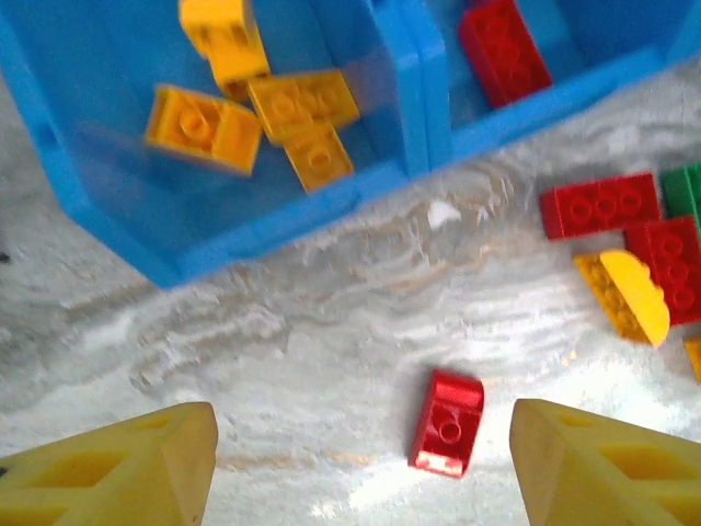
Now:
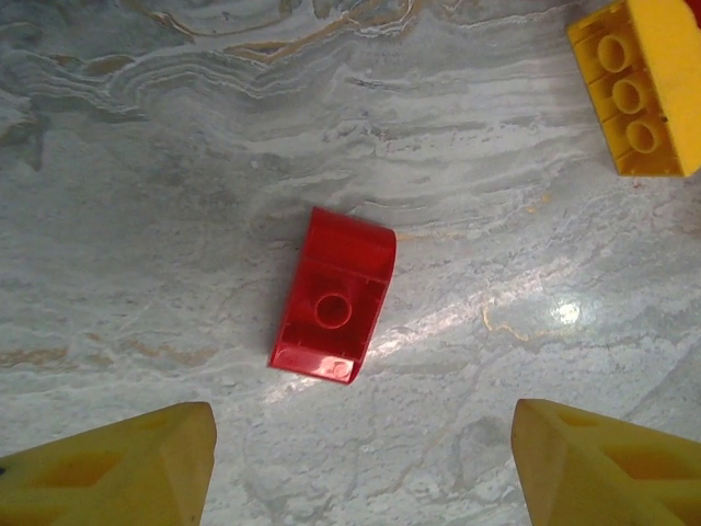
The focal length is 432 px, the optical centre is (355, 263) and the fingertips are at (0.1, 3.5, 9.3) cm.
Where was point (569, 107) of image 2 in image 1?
[581, 301]
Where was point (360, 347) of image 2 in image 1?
[467, 454]
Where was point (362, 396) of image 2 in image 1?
[466, 488]
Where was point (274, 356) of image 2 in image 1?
[415, 460]
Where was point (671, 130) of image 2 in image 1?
[639, 321]
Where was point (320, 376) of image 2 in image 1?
[442, 473]
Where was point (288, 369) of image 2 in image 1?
[423, 469]
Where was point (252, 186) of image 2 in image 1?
[397, 357]
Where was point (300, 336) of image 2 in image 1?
[432, 447]
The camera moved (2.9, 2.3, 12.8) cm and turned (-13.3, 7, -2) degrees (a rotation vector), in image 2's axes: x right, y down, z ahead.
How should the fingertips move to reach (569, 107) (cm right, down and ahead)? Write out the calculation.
Same point in image 1: (581, 301)
Lens distortion: small
With the camera's turn undone = (581, 301) rotated by (13.3, -7, 2) degrees = (519, 207)
Shift in y = 207 - 107 = 100 px
Pixels from centre = 207 - 263 = -56 px
Depth = (focal length * move down - pixels from centre * move ahead) / shift = (432 * 2.3 - (-56) * 12.8) / 100 = (993.6 - (-716.8)) / 100 = 1710.4 / 100 = 17.1 cm
Right of the camera: about 8.6 cm
Down from the camera: about -6.3 cm
Offset = (right, down, depth) - fingertips = (8.6, -6.3, 17.1) - (0.1, 3.5, 9.3) = (8.5, -9.8, 7.8) cm
Between the fingers? no
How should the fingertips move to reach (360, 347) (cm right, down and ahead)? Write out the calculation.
Same point in image 1: (467, 454)
Lens distortion: small
With the camera's turn undone = (467, 454) rotated by (13.3, -7, 2) degrees = (402, 343)
Shift in x = 402 - 360 = 42 px
Pixels from centre = 402 - 355 = 47 px
Depth = (focal length * move right - pixels from centre * move ahead) / shift = (432 * 2.9 - 47 * 12.8) / 42 = (1252.8 - 601.6) / 42 = 651.2 / 42 = 15.5 cm
Right of the camera = (x - centre x) * depth / focal length = (360 - 355) * 15.5 / 432 = 0.2 cm
Down from the camera = (y - centre y) * depth / focal length = (347 - 263) * 15.5 / 432 = 3.0 cm
Offset = (right, down, depth) - fingertips = (0.2, 3.0, 15.5) - (0.1, 3.5, 9.3) = (0.1, -0.5, 6.2) cm
Between the fingers? no
